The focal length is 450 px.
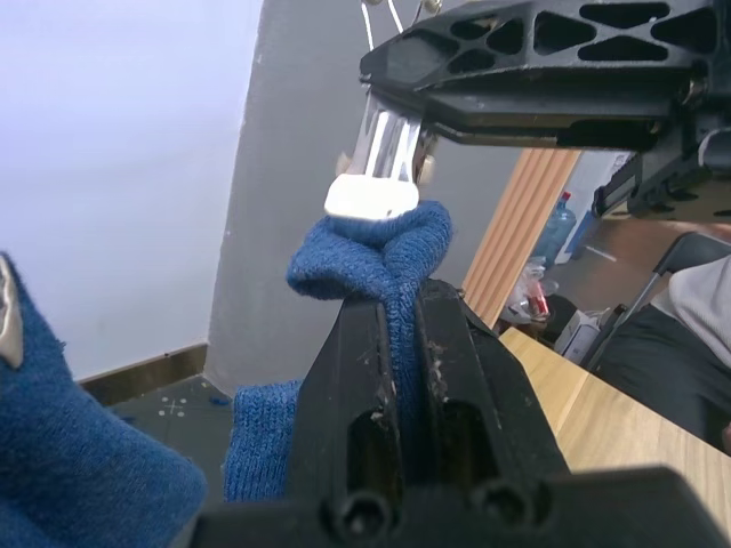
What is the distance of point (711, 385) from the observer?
0.855 meters

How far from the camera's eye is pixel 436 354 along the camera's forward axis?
0.070 meters

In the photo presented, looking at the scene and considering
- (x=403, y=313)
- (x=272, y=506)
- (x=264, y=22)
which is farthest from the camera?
(x=264, y=22)

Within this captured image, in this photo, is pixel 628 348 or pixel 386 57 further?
pixel 628 348

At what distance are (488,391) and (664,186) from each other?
0.228 ft

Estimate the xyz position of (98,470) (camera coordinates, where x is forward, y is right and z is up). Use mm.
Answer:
(108, -66, -48)

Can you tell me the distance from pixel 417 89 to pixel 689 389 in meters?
1.009

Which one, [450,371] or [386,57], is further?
[386,57]

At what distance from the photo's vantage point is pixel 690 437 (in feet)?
1.478

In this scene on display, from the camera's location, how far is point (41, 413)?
9.6 cm

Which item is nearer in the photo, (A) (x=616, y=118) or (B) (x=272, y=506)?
(B) (x=272, y=506)

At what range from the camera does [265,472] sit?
0.280 feet

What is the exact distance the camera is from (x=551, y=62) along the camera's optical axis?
0.091m

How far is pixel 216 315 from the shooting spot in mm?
1092

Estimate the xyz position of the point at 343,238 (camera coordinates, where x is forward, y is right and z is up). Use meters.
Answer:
(0.110, -0.006, 0.009)

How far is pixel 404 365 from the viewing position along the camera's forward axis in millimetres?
79

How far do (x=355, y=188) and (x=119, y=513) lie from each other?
10.4 cm

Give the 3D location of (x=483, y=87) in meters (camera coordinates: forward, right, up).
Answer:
(0.098, 0.025, 0.041)

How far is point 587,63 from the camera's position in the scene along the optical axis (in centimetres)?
8.9

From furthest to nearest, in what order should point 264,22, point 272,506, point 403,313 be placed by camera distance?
point 264,22
point 403,313
point 272,506

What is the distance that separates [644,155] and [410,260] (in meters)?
0.067

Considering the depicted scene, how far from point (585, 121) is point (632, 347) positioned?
3.268 feet

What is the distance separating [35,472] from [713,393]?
1064mm
